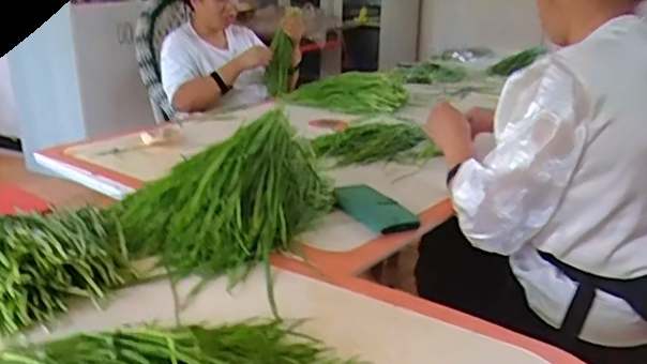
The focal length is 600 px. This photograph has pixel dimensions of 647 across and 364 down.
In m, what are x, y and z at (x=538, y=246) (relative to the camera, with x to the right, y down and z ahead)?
(0.349, 0.105, 0.979)

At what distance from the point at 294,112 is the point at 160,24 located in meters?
0.892

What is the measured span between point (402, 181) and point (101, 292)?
0.548 metres

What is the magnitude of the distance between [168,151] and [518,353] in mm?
816

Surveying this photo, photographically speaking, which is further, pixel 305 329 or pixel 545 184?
pixel 545 184

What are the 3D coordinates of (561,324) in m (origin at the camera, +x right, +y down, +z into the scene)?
(0.379, 0.227, 0.958)

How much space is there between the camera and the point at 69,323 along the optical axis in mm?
655

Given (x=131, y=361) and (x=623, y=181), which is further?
(x=623, y=181)

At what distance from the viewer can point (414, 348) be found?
61.1 centimetres

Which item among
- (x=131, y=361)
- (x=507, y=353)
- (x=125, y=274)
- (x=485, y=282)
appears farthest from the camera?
(x=485, y=282)

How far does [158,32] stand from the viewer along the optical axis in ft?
6.841

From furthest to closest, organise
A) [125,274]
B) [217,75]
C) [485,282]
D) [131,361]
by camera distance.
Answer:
1. [217,75]
2. [485,282]
3. [125,274]
4. [131,361]

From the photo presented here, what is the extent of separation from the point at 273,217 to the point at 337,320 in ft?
0.661

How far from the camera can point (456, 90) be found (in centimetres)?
187.7

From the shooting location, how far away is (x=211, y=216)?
80.1cm

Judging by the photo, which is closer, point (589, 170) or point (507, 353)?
point (507, 353)

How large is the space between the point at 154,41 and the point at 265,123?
131.9cm

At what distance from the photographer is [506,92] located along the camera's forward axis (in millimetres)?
892

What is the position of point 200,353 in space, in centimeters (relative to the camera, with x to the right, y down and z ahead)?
(-10.1, 14.1, 49.5)

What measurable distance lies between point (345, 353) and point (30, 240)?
0.359 m

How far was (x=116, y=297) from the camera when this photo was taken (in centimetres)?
68.6

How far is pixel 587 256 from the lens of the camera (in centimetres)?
96.4

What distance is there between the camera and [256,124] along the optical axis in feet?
3.050
